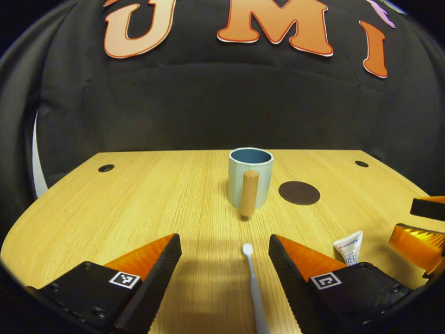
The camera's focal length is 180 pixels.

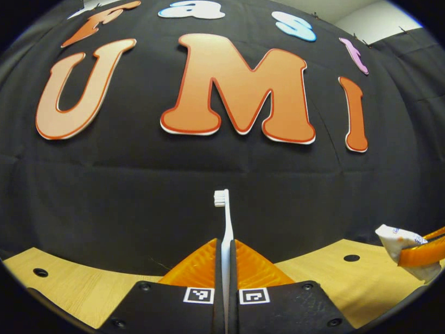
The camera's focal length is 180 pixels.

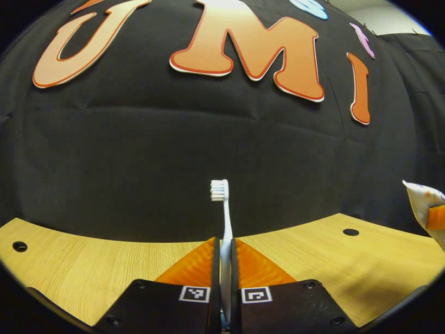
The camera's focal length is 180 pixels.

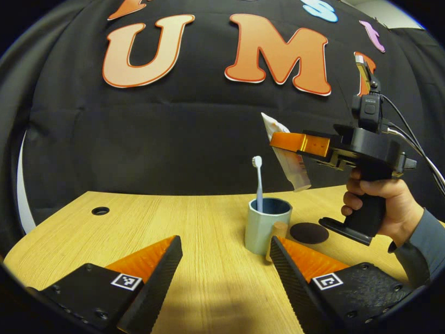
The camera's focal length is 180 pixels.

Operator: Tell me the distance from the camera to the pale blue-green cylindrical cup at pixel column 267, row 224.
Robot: 26.9 cm.
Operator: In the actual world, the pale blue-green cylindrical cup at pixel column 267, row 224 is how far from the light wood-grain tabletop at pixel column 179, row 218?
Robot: 23.8 cm.
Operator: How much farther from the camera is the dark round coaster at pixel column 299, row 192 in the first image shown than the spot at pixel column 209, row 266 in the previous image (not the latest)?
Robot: 22.4 cm.
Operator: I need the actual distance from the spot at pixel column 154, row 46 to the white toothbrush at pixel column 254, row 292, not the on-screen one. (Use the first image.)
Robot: 62.0 cm.
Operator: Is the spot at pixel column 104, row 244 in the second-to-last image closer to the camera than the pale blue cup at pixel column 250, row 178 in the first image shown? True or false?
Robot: False.
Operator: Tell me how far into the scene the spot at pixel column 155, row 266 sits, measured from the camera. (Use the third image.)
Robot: 26.4 cm.
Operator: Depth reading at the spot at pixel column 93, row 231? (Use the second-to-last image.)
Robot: 27.8 cm.
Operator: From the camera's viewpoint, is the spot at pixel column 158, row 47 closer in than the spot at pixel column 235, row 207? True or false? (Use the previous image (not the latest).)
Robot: True.
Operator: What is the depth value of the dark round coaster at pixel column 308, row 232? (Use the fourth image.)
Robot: 35.0 cm.
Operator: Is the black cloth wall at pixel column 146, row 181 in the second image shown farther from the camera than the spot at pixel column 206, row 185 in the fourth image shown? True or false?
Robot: False.
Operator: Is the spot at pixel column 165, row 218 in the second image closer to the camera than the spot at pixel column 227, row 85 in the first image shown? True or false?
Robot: True.
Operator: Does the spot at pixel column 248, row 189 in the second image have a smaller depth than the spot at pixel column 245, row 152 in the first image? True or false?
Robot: False.
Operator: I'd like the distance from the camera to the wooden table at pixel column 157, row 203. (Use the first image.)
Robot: 29.6 cm.
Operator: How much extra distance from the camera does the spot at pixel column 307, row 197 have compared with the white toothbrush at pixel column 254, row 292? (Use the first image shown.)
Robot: 15.9 cm.
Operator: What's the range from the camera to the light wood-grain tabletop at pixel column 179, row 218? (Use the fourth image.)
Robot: 41.4 cm.
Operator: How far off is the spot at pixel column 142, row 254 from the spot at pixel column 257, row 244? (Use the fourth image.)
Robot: 23.7 cm.
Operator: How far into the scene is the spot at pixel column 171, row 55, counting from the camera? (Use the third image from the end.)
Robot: 31.6 cm.
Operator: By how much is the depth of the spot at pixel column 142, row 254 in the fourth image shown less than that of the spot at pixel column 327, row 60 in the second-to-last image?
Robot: 25.3 cm.
